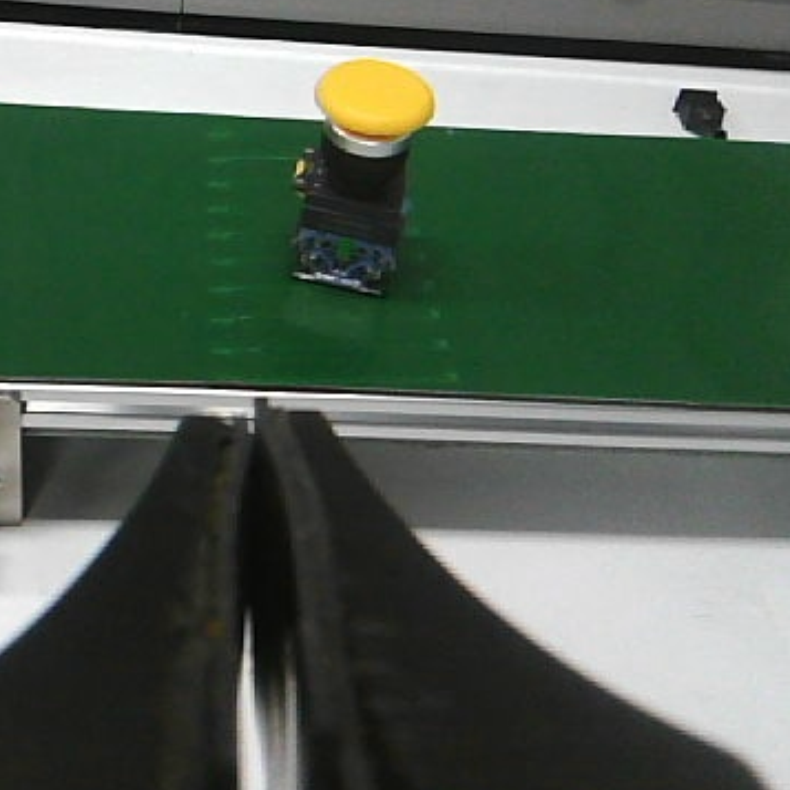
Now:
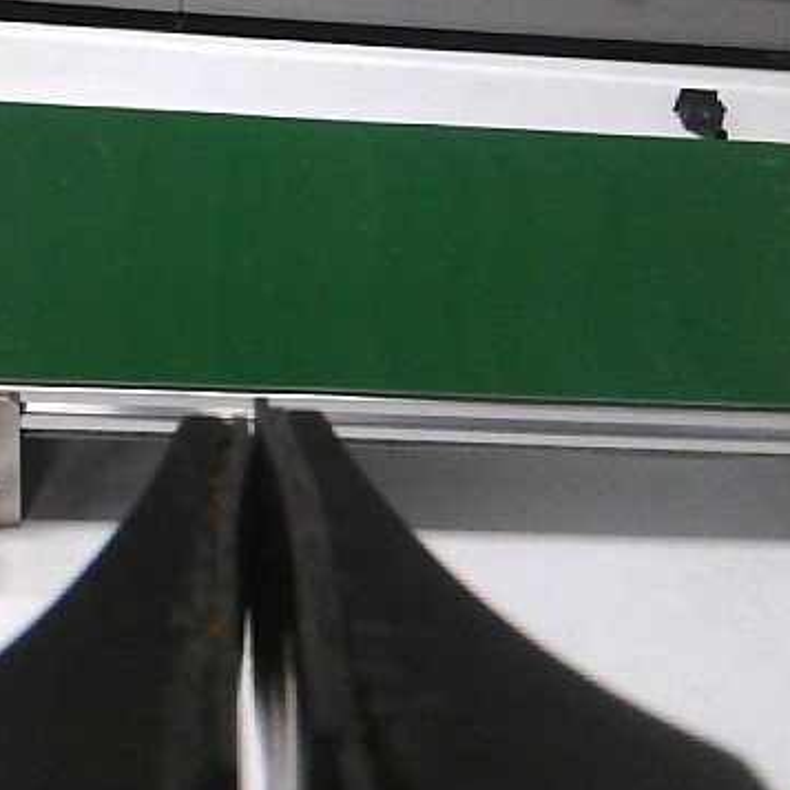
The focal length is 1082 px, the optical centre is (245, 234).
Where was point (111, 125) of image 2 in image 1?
[112, 125]
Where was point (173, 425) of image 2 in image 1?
[173, 425]
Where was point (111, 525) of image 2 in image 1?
[112, 524]
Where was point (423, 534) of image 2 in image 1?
[423, 533]
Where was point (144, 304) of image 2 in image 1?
[145, 303]
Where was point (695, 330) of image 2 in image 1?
[695, 330]
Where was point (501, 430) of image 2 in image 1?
[501, 429]
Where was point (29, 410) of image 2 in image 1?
[31, 409]
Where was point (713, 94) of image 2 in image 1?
[713, 94]
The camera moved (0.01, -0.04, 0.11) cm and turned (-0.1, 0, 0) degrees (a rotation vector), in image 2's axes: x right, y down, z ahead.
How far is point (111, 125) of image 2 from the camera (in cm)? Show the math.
Same point in image 1: (112, 125)
Lens distortion: small
Corrected for the turn = (112, 125) rotated by (0.1, 0, 0) degrees = (112, 123)
Disparity in y = 123 - 125 = -2 px, too small to triangulate
Depth by eye: about 44.3 cm
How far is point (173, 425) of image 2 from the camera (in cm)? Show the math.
Same point in image 1: (173, 425)
Lens distortion: small
Corrected for the turn = (173, 425) rotated by (0.1, 0, 0) degrees = (173, 423)
Disparity in y = 423 - 425 = -2 px, too small to triangulate
Depth by eye: about 35.1 cm
